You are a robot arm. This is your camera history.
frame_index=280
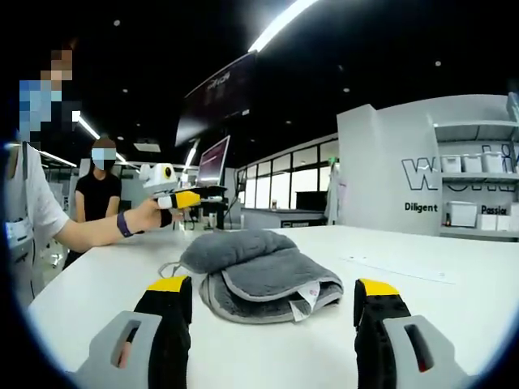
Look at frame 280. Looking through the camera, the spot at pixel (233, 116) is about 56.6cm away.
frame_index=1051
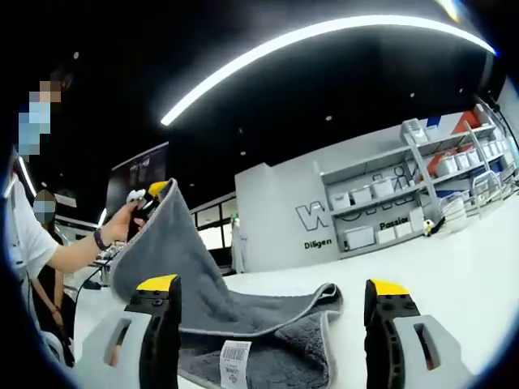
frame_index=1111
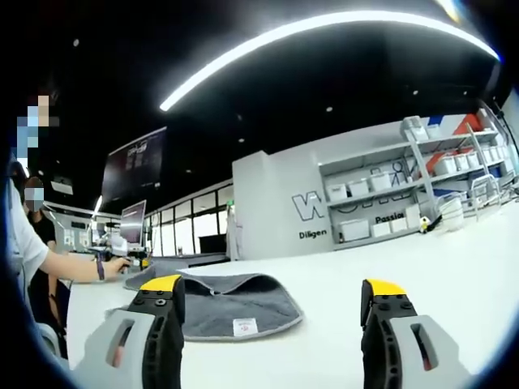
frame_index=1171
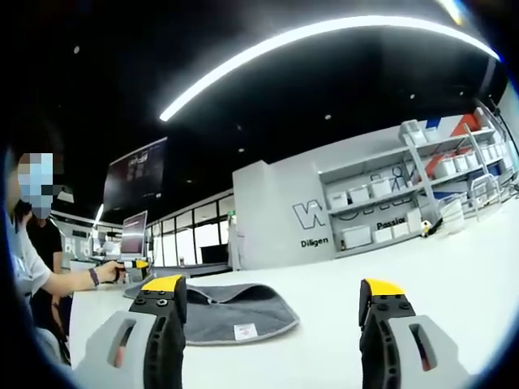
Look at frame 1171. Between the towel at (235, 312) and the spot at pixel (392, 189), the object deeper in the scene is the spot at pixel (392, 189).
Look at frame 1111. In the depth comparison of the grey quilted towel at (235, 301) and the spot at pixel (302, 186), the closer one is the grey quilted towel at (235, 301).
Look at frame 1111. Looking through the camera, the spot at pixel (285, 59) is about 144.6cm away.
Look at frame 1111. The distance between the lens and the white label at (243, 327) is 18.6cm.
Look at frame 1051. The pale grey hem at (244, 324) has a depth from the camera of 23.4cm.
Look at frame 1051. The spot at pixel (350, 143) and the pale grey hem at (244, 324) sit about 319.1cm from each other.
